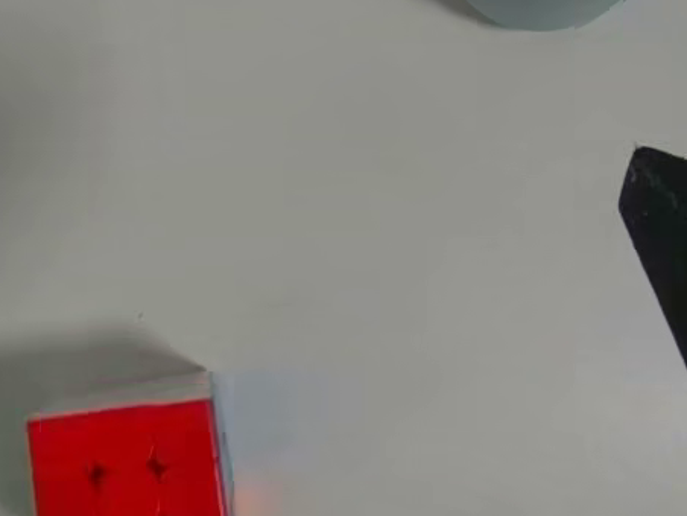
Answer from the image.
Let me know the depth of pixel (607, 50). Answer in a sentence.
Answer: Seen from the camera, pixel (607, 50) lies at a depth of 35.5 cm.
Determine whether pixel (473, 487) or pixel (669, 192) is closer to the camera. Answer in a sentence.
Answer: Between pixel (473, 487) and pixel (669, 192), the one that comes first in depth is pixel (669, 192).
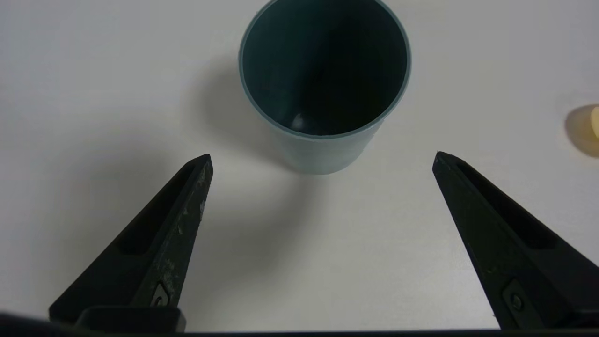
Let me know the depth of pixel (364, 285). Answer in a sentence.
Answer: Seen from the camera, pixel (364, 285) lies at a depth of 20.8 cm.
Determine whether pixel (282, 164) or pixel (256, 28) is closer to the camera. Answer in a sentence.
Answer: Between pixel (282, 164) and pixel (256, 28), the one that comes first in depth is pixel (256, 28).
